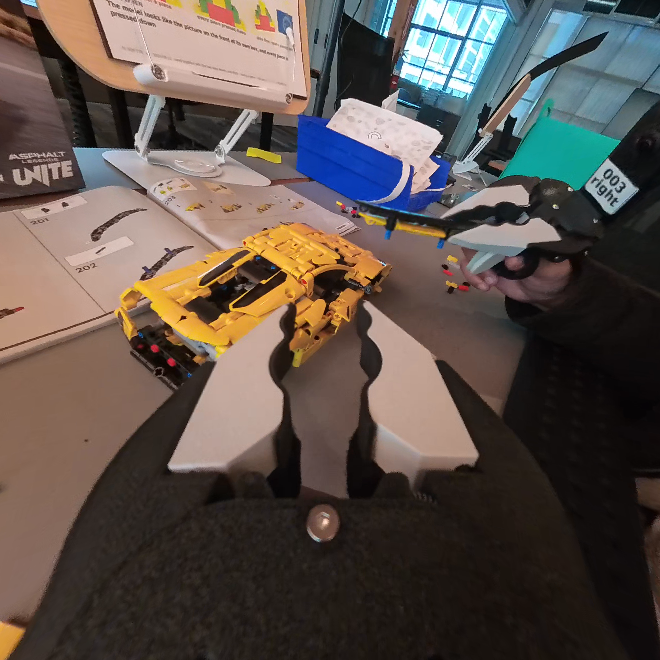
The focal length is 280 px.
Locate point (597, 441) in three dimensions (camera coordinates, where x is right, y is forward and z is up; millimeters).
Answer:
(225, 233, -94)

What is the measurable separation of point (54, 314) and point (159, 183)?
0.766ft

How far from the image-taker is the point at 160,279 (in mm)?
200

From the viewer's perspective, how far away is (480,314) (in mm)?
375

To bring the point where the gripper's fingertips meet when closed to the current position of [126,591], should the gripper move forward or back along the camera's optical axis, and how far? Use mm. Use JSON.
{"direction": "back", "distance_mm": 111}

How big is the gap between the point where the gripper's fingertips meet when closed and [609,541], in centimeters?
23.0

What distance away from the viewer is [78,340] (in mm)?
202

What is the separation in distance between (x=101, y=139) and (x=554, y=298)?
2.767 meters

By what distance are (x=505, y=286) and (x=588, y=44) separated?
1.517 meters

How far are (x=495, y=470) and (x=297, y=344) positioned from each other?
15.6cm

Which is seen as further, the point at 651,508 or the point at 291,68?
the point at 291,68

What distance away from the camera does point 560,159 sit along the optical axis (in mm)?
1056

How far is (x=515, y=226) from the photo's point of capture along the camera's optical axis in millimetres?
230

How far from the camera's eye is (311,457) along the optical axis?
0.608 feet

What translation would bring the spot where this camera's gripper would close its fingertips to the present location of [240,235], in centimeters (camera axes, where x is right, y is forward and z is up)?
(-11.0, 18.7, 10.1)

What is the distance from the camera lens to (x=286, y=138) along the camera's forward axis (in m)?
3.601

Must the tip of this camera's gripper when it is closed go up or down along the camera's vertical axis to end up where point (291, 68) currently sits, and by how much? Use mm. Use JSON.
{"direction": "up", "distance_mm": 389}

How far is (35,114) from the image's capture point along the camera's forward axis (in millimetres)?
279

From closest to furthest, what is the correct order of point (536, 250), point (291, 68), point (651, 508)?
1. point (536, 250)
2. point (651, 508)
3. point (291, 68)

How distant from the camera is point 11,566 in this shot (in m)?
0.119

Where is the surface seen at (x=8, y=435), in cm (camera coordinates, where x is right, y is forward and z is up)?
(-17.6, 15.1, -5.8)

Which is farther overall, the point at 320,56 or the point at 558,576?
the point at 320,56

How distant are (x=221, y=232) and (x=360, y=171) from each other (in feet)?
1.123

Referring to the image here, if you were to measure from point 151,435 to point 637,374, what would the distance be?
448mm

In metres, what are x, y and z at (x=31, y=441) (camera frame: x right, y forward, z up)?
(-0.164, 0.152, -0.061)

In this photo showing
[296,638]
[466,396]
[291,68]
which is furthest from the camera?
[291,68]

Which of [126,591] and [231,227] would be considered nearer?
[126,591]
